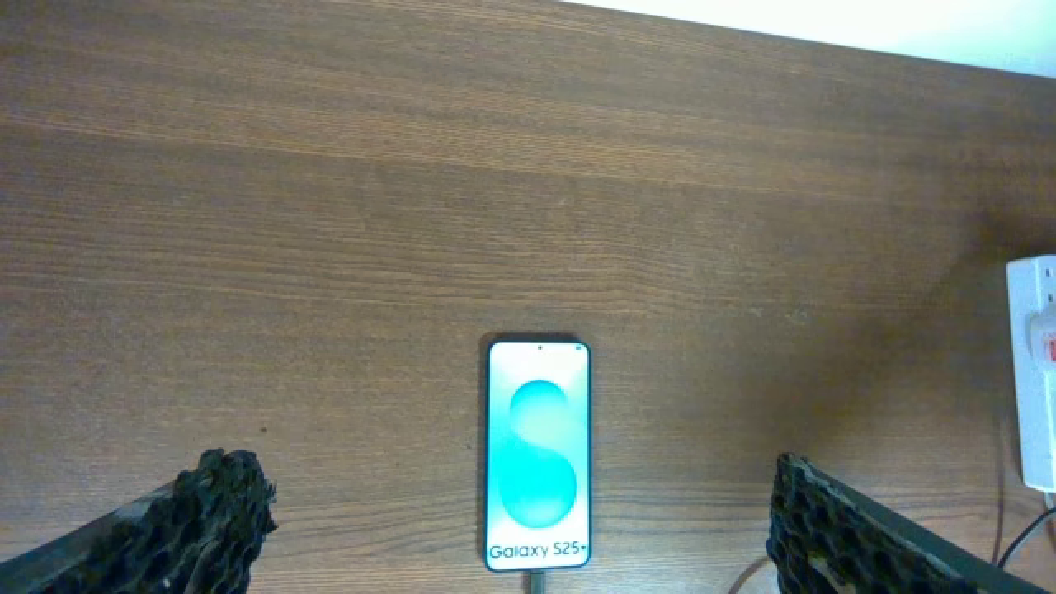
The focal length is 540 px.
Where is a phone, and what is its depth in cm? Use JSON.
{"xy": [537, 509], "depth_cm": 37.2}
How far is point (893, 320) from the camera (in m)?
0.47
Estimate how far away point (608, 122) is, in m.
0.43
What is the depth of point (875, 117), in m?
0.49
